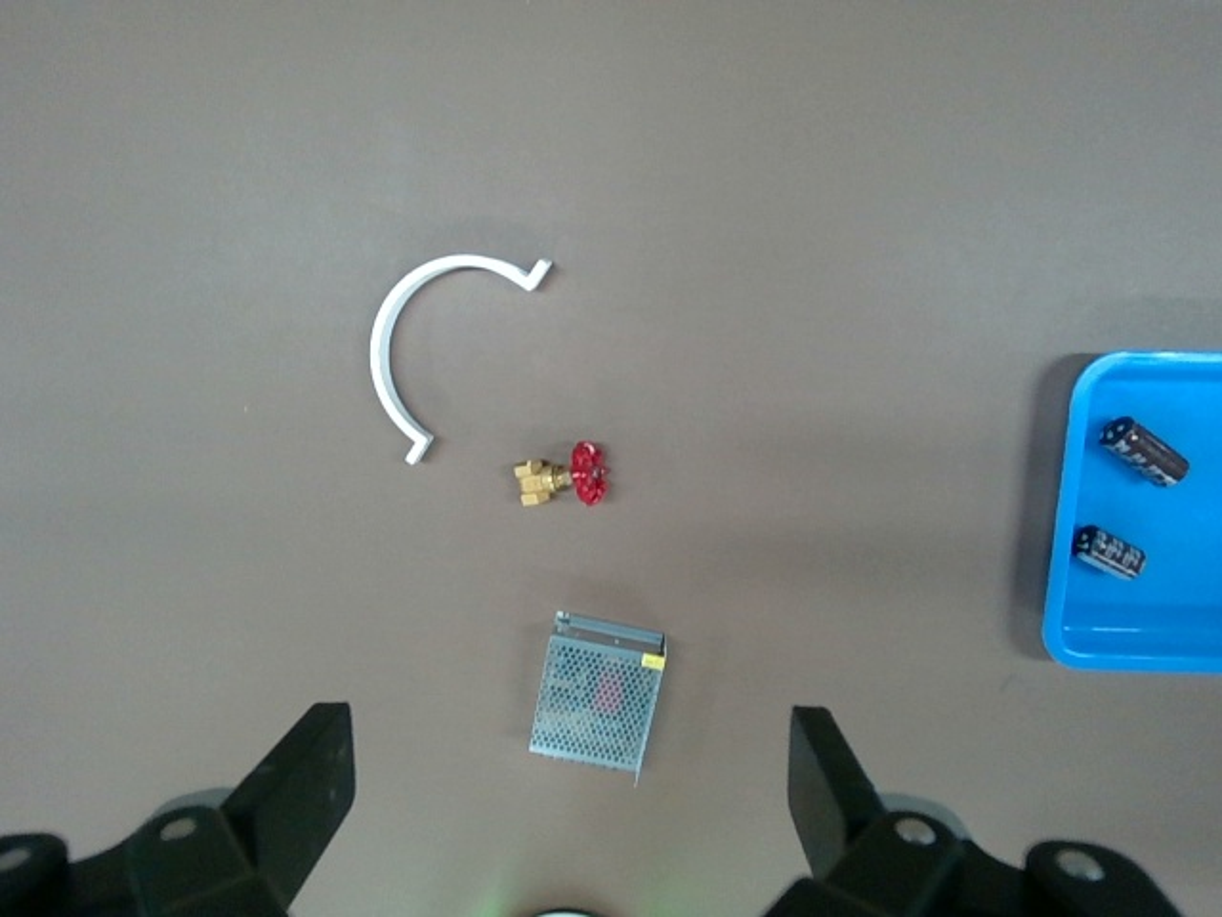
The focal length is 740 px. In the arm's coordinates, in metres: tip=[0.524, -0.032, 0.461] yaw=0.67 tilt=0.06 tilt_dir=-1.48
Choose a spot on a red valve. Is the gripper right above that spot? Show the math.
Red valve: at (587, 469)
Where the gripper would land: (623, 463)
Gap right in the picture ≈ -0.028 m
Gap up in the picture ≈ 0.002 m
Picture right, in the arm's axes = (cos(yaw), sin(yaw)) = (cos(0.67), sin(0.67)) = (0.784, 0.621)
Picture up, in the arm's axes = (-sin(yaw), cos(yaw)) = (-0.621, 0.784)
Move = gap right * picture right + gap up * picture up = -0.028 * (0.784, 0.621) + 0.002 * (-0.621, 0.784) = (-0.023, -0.016) m
Target = tip + move = (0.524, -0.032) + (-0.023, -0.016) = (0.501, -0.048) m
Length of the move = sqrt((-0.023)^2 + (-0.016)^2) = 0.028 m
Lined up (within 0.02 m)? 0.028 >= 0.02, so no
